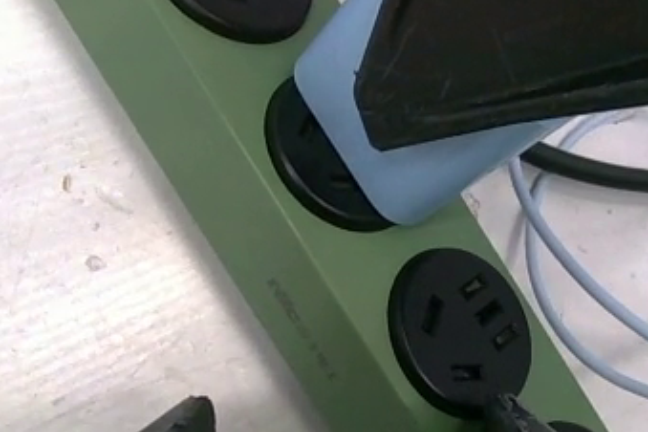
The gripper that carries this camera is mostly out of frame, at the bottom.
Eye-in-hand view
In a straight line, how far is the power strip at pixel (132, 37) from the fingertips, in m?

0.087 m

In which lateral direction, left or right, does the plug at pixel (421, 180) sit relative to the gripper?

Right

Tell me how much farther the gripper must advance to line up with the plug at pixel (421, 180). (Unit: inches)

1.0 in

